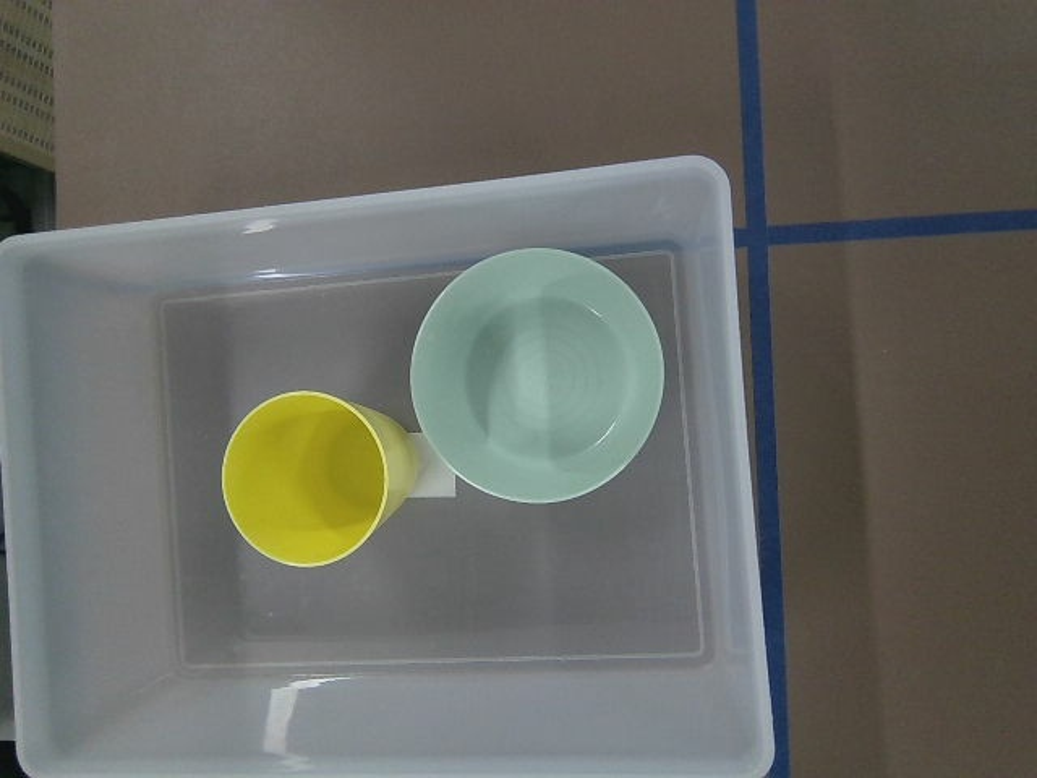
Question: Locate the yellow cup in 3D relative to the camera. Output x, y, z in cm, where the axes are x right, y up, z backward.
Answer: (-10.6, -4.0, -39.8)

